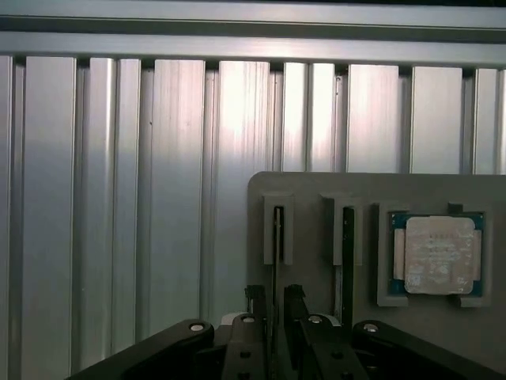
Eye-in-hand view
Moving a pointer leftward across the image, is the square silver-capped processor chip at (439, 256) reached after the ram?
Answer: no
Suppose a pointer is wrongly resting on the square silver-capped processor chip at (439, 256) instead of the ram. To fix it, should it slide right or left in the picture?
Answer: left
